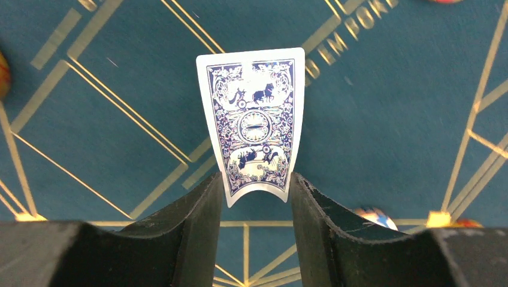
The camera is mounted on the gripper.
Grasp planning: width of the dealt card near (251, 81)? approx. 5.1 centimetres
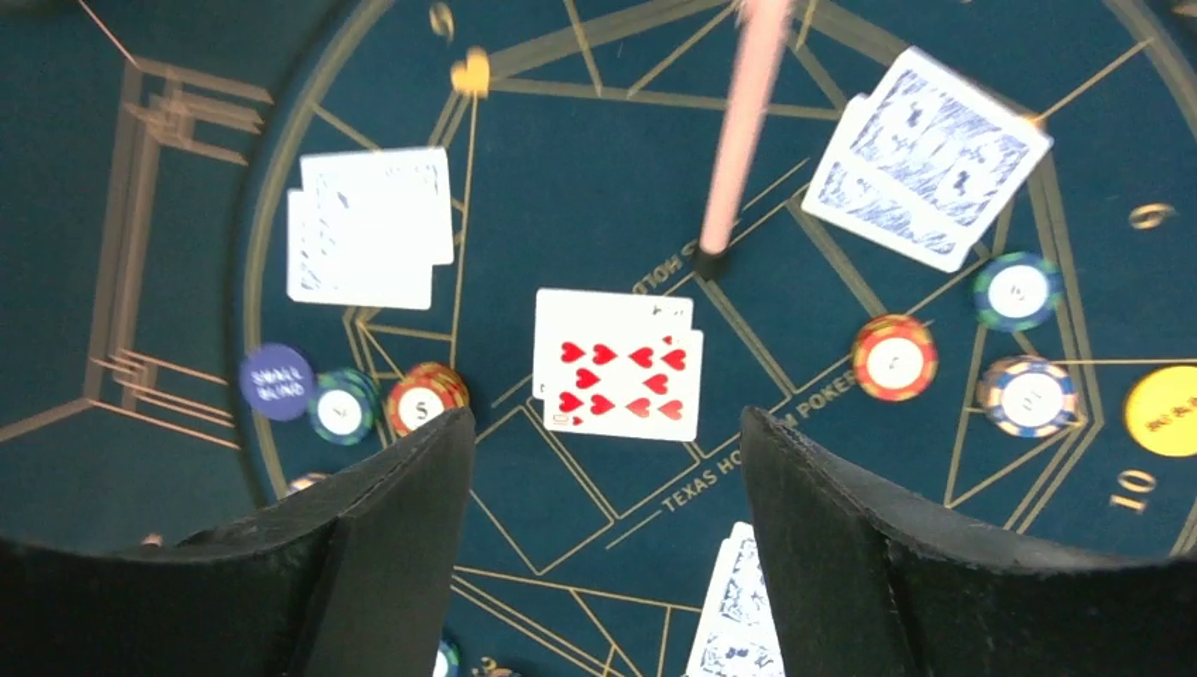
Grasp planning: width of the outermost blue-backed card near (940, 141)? approx. 8.8 centimetres
